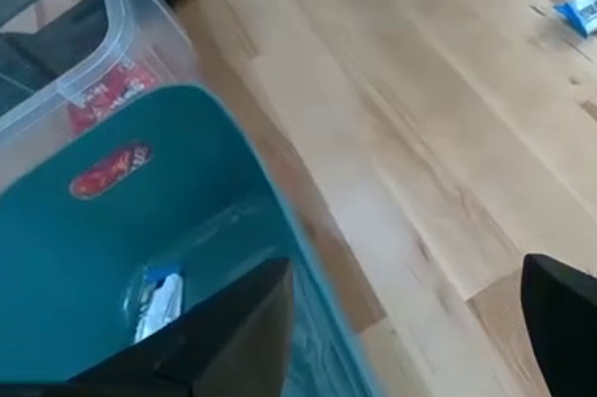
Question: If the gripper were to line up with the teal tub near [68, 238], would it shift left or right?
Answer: left

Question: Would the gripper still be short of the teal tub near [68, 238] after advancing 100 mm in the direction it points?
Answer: yes

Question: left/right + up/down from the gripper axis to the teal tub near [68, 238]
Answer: 212 mm left and 97 mm down

